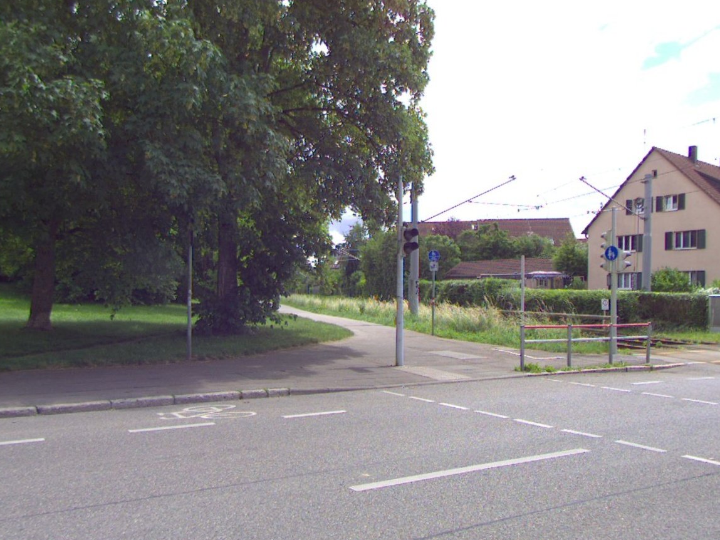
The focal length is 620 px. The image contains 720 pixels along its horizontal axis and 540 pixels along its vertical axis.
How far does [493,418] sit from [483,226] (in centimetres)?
7141

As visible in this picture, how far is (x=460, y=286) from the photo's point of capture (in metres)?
49.8

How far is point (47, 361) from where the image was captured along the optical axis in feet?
35.4

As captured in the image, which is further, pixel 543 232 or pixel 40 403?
pixel 543 232

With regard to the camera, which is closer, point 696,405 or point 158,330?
point 696,405

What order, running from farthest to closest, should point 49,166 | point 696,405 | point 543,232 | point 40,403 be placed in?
1. point 543,232
2. point 49,166
3. point 696,405
4. point 40,403

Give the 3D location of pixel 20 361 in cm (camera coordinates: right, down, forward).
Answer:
(-621, 160, 1057)

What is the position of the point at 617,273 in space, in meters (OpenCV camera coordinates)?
(20.35, 0.32, 52.56)

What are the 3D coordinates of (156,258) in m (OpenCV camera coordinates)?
(-4.05, -0.23, 11.89)

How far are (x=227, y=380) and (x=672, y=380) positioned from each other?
8495 millimetres

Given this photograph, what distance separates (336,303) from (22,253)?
74.1 ft

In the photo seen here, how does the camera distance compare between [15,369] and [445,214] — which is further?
[445,214]

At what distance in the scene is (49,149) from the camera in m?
9.05

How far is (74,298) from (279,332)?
1743 centimetres

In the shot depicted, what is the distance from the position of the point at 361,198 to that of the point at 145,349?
243 inches

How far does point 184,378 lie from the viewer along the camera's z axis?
9.99m

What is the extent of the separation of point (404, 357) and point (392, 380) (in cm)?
318

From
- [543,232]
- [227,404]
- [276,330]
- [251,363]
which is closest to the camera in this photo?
[227,404]

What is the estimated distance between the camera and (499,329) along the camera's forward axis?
2031 cm

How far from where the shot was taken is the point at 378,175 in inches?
630

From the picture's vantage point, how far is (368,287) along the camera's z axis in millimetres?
76546

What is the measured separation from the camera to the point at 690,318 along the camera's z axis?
1109 inches

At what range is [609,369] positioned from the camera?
562 inches
